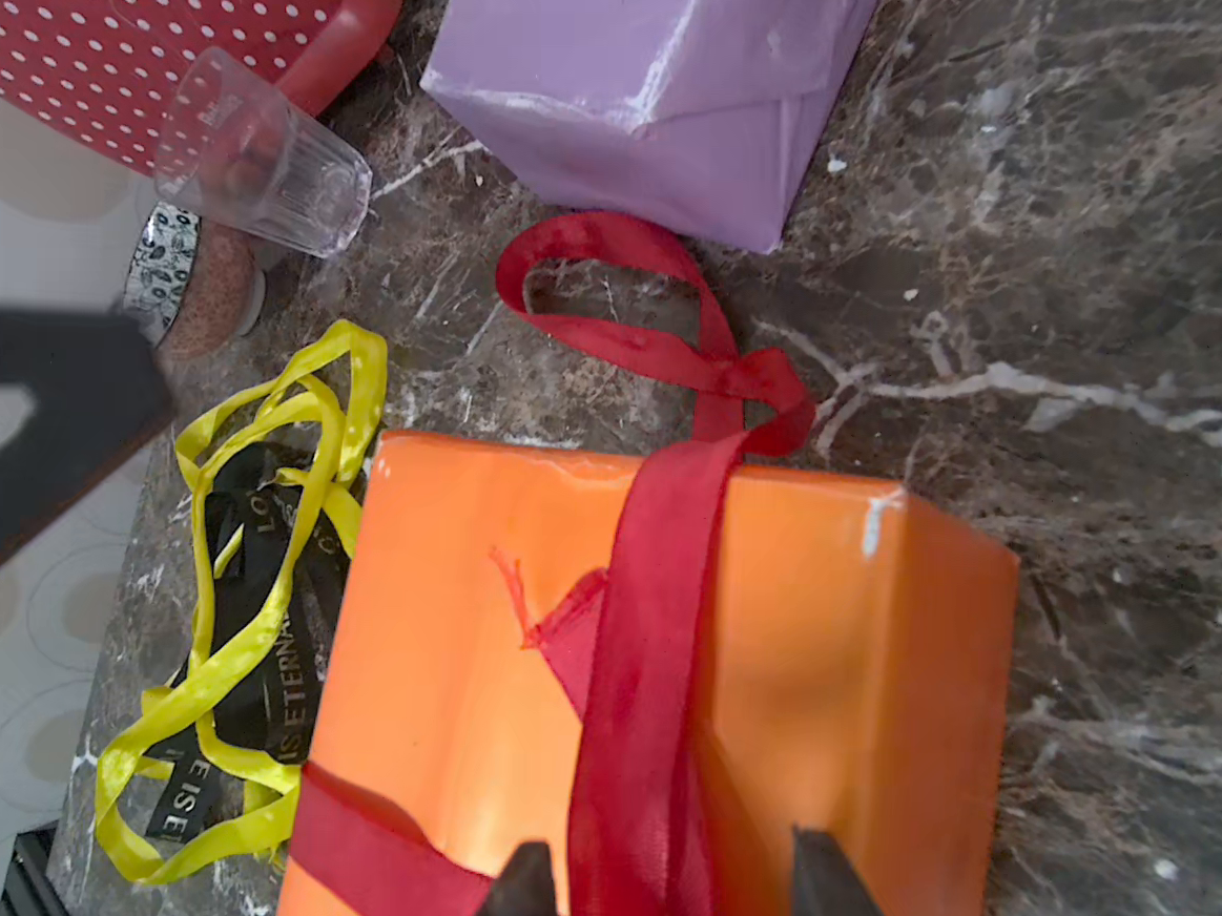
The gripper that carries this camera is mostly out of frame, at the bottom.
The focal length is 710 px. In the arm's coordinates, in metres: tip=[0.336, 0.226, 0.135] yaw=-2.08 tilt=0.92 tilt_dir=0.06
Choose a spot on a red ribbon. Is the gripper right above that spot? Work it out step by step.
Red ribbon: at (647, 672)
Where the gripper would land: (732, 851)
Offset right in the image ≈ -0.011 m
Offset up in the image ≈ 0.024 m
Image right, in the arm's axes = (cos(yaw), sin(yaw)) = (cos(-2.08), sin(-2.08)) = (-0.487, -0.873)
Image up, in the arm's axes = (-sin(yaw), cos(yaw)) = (0.873, -0.487)
Move = offset right · image right + offset up · image up = -0.011 · (-0.487, -0.873) + 0.024 · (0.873, -0.487) = (0.026, -0.002) m
Target = tip + move = (0.336, 0.226) + (0.026, -0.002) = (0.362, 0.224) m
Length of the move = √(0.026² + (-0.002)²) = 0.026 m
Lined up (within 0.02 m)? 0.026 ≥ 0.02, so no
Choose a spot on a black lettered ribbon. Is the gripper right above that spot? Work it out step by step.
Black lettered ribbon: at (276, 664)
Where the gripper would land: (732, 851)
Offset right in the image ≈ -0.329 m
Offset up in the image ≈ 0.029 m
Image right, in the arm's axes = (cos(yaw), sin(yaw)) = (cos(-2.08), sin(-2.08)) = (-0.487, -0.873)
Image up, in the arm's axes = (-sin(yaw), cos(yaw)) = (0.873, -0.487)
Move = offset right · image right + offset up · image up = -0.329 · (-0.487, -0.873) + 0.029 · (0.873, -0.487) = (0.186, 0.273) m
Target = tip + move = (0.336, 0.226) + (0.186, 0.273) = (0.522, 0.499) m
Length of the move = √(0.186² + 0.273²) = 0.330 m
Lined up (within 0.02 m)? 0.330 ≥ 0.02, so no
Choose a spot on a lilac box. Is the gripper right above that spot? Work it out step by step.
Lilac box: at (672, 6)
Where the gripper would land: (732, 851)
Offset right in the image ≈ -0.032 m
Offset up in the image ≈ 0.193 m
Image right, in the arm's axes = (cos(yaw), sin(yaw)) = (cos(-2.08), sin(-2.08)) = (-0.487, -0.873)
Image up, in the arm's axes = (-sin(yaw), cos(yaw)) = (0.873, -0.487)
Move = offset right · image right + offset up · image up = -0.032 · (-0.487, -0.873) + 0.193 · (0.873, -0.487) = (0.184, -0.066) m
Target = tip + move = (0.336, 0.226) + (0.184, -0.066) = (0.520, 0.160) m
Length of the move = √(0.184² + (-0.066)²) = 0.195 m
Lined up (within 0.02 m)? 0.195 ≥ 0.02, so no
